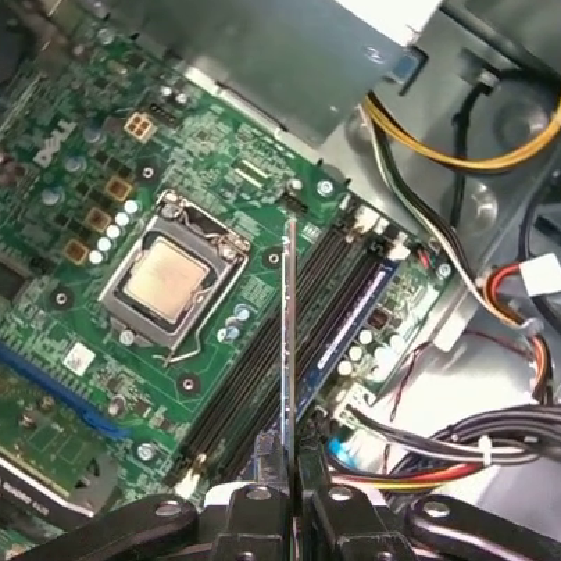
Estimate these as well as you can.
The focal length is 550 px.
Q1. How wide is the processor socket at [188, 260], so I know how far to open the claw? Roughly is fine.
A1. 0.05 meters

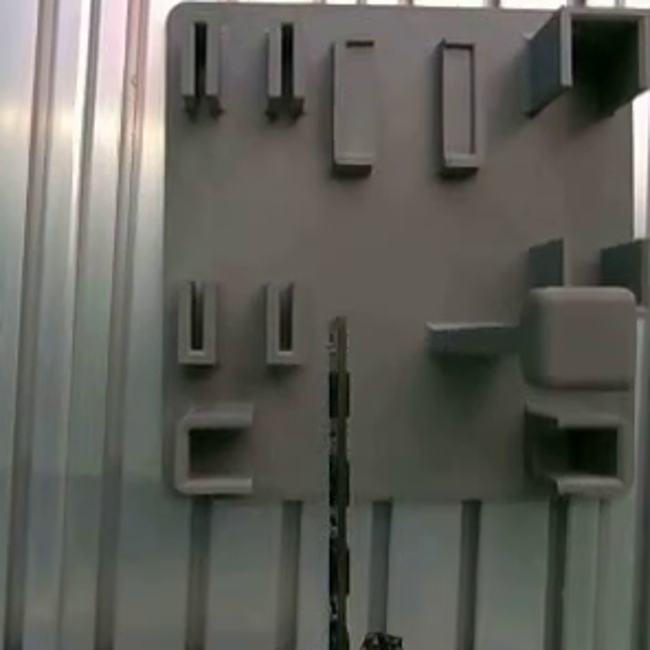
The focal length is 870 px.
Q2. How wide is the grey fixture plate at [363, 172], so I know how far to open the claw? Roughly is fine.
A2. 0.20 meters

